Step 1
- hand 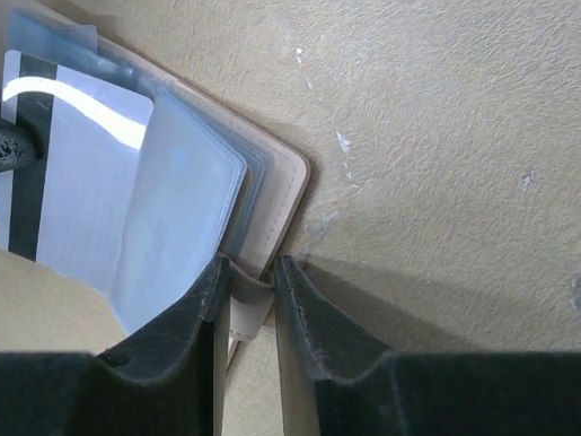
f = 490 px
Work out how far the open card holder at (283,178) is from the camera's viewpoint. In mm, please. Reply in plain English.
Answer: Along the camera's viewing axis, the open card holder at (283,178) is 143 millimetres out.
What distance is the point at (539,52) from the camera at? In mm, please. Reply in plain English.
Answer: The point at (539,52) has a depth from the camera of 105 millimetres.
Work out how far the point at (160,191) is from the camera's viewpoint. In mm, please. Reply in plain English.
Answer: The depth of the point at (160,191) is 163 millimetres.
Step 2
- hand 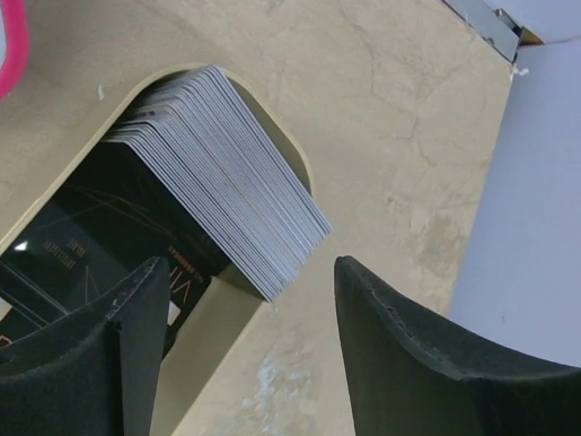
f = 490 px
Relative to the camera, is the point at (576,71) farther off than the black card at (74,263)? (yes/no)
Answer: Yes.
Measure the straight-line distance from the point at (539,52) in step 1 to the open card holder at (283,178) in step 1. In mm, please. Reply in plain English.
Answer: The 3D distance between the point at (539,52) in step 1 and the open card holder at (283,178) in step 1 comes to 70 millimetres.
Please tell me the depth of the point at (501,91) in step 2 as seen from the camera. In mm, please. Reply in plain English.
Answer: The range from the camera to the point at (501,91) in step 2 is 378 millimetres.
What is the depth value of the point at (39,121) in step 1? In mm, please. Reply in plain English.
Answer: The estimated depth of the point at (39,121) in step 1 from the camera is 170 millimetres.
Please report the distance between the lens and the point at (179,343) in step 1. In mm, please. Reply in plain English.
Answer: The estimated depth of the point at (179,343) in step 1 from the camera is 81 millimetres.
